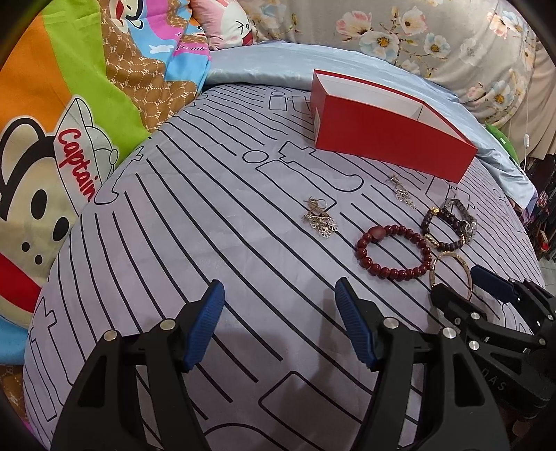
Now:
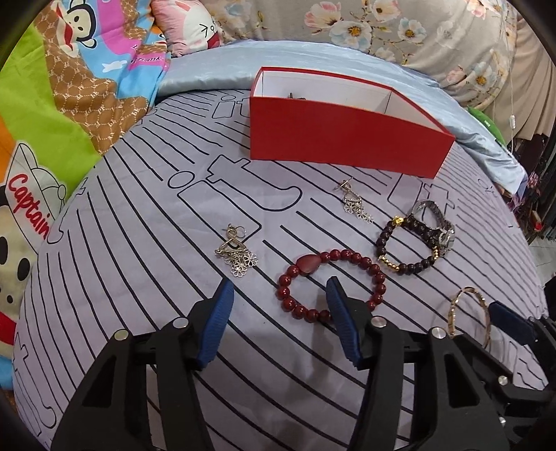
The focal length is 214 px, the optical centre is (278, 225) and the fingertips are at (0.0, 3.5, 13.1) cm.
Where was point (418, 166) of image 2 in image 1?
[447, 171]
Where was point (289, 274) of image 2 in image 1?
[365, 239]
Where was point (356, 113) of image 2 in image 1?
[402, 120]
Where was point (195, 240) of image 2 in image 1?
[281, 207]
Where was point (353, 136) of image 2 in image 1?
[401, 139]
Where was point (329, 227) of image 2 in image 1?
[387, 209]
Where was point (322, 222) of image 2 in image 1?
[381, 204]
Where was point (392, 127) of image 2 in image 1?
[428, 135]
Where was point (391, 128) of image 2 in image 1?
[428, 136]
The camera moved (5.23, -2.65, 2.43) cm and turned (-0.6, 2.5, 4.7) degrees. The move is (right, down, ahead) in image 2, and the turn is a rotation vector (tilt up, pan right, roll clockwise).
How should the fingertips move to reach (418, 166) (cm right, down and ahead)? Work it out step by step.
Same point in image 1: (447, 171)
Lens distortion: too large to triangulate
Estimated depth: about 20.2 cm
Right of the camera: about 16.2 cm
Down from the camera: about -6.8 cm
From the fingertips = (right, down, depth) - fingertips = (16.2, -6.8, 20.2) - (0.0, 3.5, 13.1) = (16.2, -10.3, 7.1) cm
Between the fingers? no
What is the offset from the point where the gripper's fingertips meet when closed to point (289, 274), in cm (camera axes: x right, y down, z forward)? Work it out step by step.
Same point in image 1: (365, 239)
Lens distortion: too large to triangulate
Estimated depth: about 13.0 cm
Right of the camera = (x - centre x) * depth / focal length = (289 - 278) * 13.0 / 214 = 0.7 cm
Down from the camera = (y - centre y) * depth / focal length = (274 - 225) * 13.0 / 214 = 3.0 cm
From the fingertips = (right, down, depth) - fingertips = (0.7, 3.0, 13.0) - (0.0, 3.5, 13.1) = (0.7, -0.5, -0.1) cm
Between the fingers? yes
